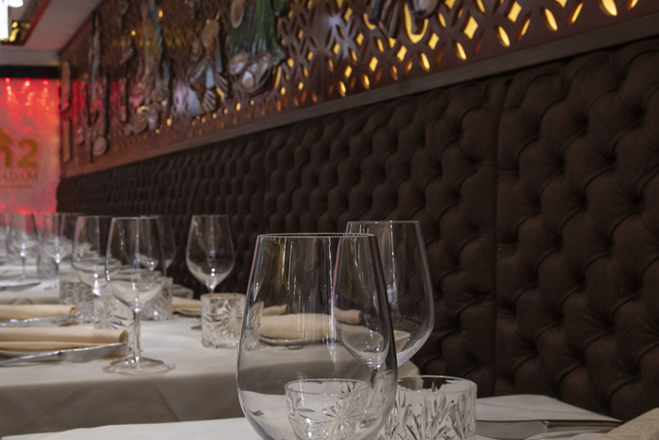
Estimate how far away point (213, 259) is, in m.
1.68
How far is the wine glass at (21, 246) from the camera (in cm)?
315.0
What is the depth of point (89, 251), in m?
1.54
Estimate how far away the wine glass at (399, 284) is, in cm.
80.1
